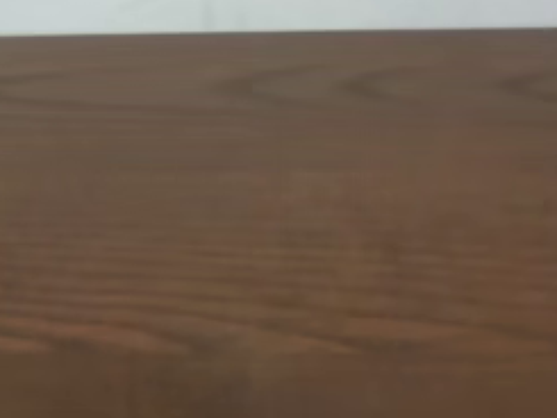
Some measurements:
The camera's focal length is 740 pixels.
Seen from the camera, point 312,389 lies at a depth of 311 mm.
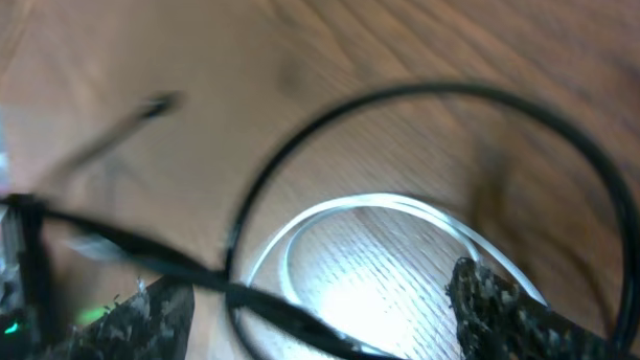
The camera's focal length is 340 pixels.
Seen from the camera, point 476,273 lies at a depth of 83 mm.
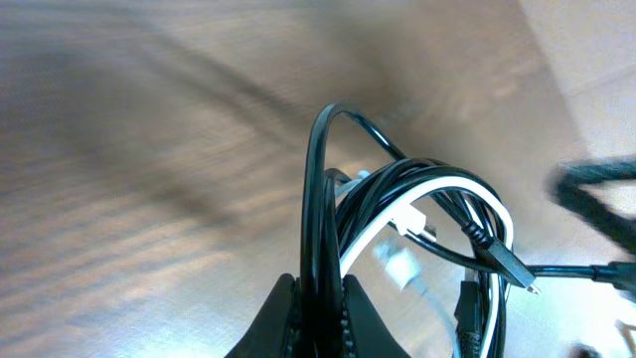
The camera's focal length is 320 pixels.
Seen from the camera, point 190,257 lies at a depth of 232 mm.
